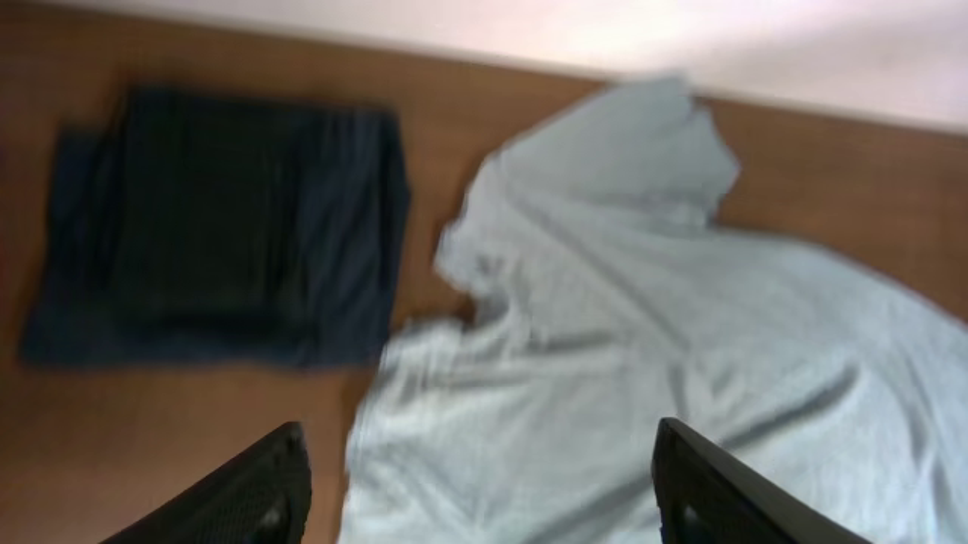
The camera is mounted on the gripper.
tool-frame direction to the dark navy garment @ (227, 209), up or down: Down
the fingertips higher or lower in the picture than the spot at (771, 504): Higher
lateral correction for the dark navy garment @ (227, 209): Left
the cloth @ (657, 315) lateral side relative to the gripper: Right
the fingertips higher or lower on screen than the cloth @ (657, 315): Lower
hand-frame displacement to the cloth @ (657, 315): 0.171 m to the right, 0.181 m down, 0.350 m forward
